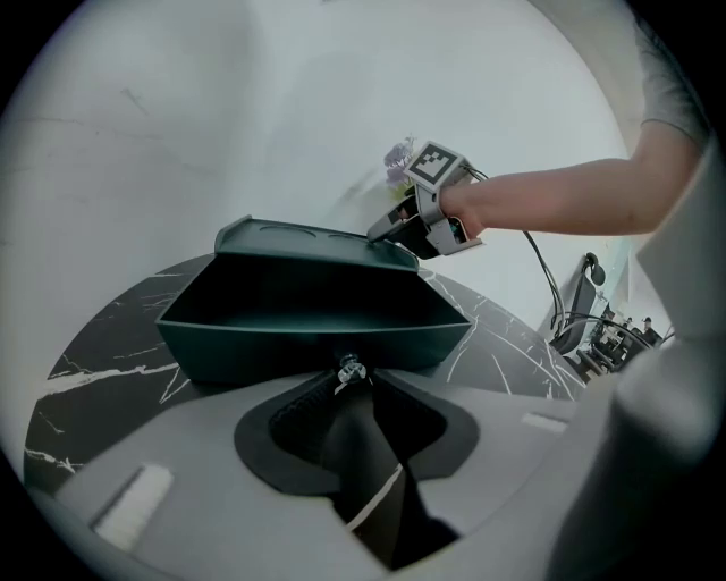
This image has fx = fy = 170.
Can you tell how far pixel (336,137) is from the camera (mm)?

About 374 mm

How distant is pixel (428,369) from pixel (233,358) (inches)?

About 6.8 in

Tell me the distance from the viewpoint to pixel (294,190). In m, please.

About 0.427 m

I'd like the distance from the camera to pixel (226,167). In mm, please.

About 354 mm

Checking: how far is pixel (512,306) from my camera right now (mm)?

About 452 mm

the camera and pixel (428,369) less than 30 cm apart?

Yes

